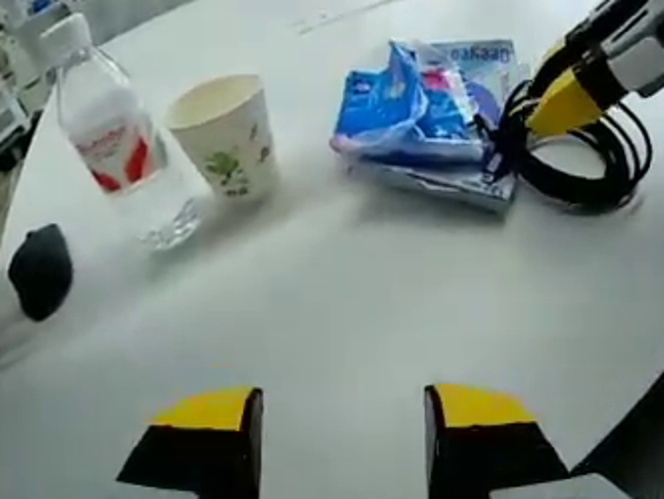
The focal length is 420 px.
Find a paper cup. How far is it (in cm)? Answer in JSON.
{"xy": [224, 134], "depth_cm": 25.8}
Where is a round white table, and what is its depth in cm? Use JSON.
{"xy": [292, 328], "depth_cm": 22.4}
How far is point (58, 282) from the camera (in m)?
0.273
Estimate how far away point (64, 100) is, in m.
0.207
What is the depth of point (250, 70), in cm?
50.0
